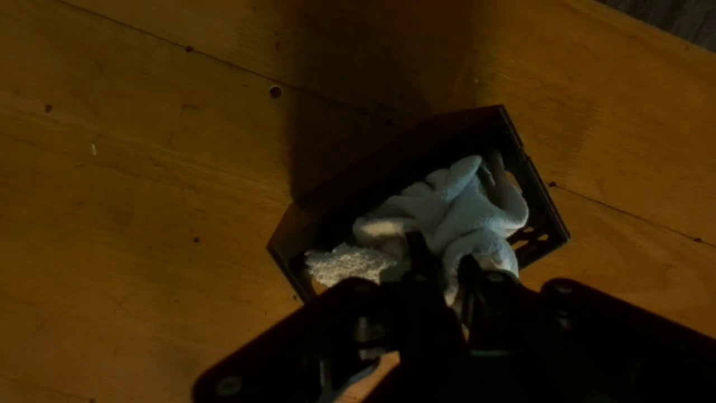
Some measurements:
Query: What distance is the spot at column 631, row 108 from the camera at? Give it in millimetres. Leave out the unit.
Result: 333
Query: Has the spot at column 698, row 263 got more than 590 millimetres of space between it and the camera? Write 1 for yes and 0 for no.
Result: 0
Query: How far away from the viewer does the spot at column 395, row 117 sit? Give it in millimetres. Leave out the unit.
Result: 322
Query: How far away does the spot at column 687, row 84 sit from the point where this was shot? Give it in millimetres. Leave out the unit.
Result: 332
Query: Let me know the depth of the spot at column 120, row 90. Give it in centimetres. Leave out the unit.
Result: 30.5
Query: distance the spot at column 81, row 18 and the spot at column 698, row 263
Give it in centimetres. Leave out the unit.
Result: 53.7
